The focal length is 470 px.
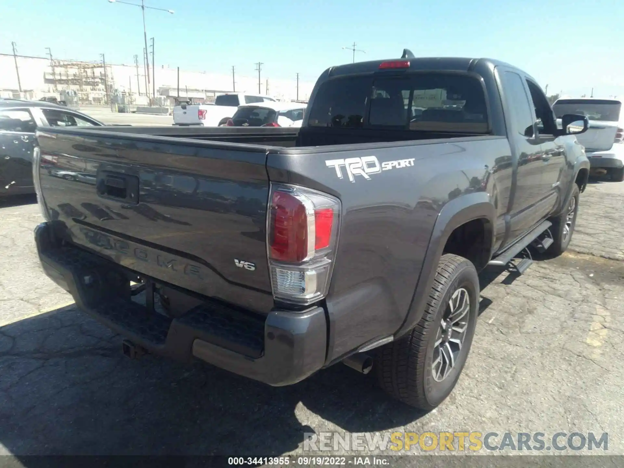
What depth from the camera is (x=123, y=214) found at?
2.34 meters

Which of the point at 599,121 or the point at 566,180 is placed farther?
the point at 599,121

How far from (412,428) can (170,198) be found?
72.4 inches

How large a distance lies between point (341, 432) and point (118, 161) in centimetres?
187

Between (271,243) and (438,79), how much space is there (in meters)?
2.41

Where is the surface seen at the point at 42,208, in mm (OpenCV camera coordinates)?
(-1686, -159, 2938)

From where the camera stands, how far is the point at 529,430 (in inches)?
106

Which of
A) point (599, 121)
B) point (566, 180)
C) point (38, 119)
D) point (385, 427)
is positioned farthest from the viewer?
point (599, 121)

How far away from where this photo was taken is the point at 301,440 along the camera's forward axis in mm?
2568

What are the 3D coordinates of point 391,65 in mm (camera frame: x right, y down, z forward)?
(646, -1364, 3807)

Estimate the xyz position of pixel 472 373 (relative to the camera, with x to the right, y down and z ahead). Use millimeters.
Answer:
(1105, 960, 3234)

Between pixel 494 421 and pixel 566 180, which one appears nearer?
pixel 494 421

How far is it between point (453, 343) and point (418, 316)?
742 millimetres

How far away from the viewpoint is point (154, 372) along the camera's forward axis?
3137mm

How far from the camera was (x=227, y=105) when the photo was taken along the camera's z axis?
2034 centimetres

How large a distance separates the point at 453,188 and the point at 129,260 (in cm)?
176

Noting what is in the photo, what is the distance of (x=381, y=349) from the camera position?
259cm

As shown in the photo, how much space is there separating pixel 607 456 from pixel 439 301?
1.20 m

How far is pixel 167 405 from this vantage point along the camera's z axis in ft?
9.21

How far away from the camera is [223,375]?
3121mm

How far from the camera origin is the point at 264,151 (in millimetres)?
1795

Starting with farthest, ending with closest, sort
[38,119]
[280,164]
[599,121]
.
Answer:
[599,121], [38,119], [280,164]

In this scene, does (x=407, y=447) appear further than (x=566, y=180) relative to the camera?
No
